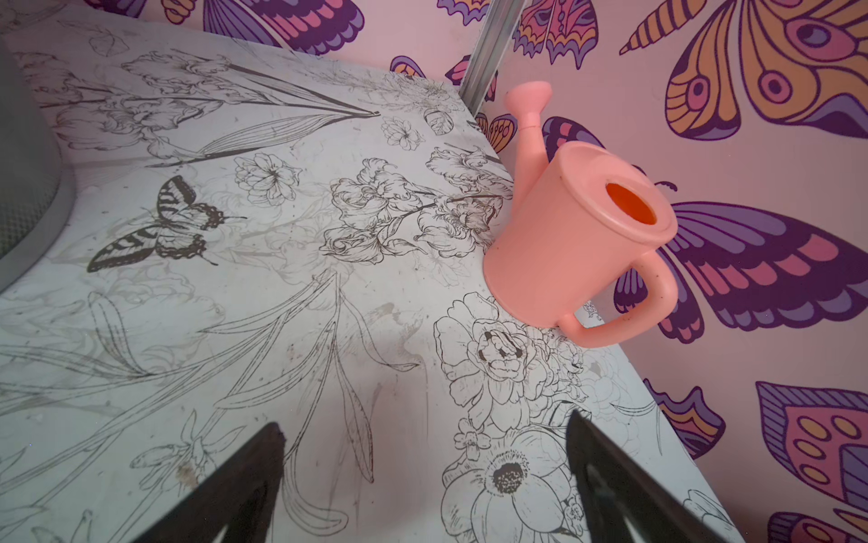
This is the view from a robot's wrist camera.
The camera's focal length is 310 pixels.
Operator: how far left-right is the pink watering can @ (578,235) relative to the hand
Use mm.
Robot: right: 100
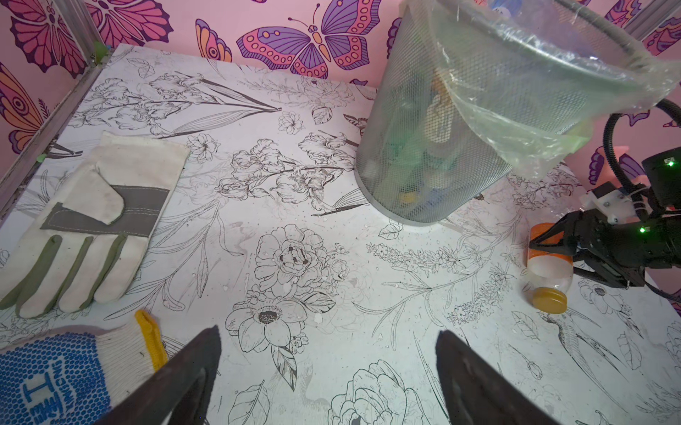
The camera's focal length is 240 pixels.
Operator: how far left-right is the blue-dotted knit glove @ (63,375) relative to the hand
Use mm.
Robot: left: 258
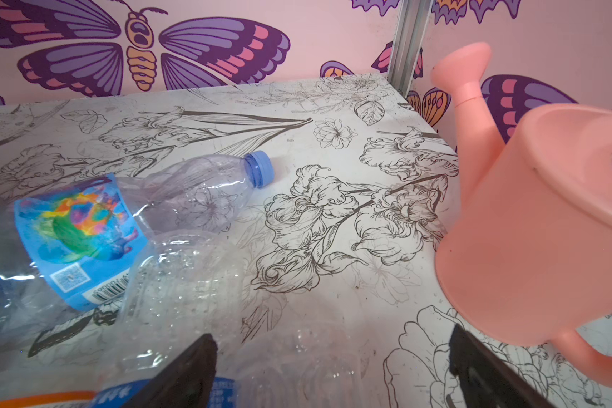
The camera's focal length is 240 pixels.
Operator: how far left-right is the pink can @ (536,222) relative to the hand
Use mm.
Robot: right: 94
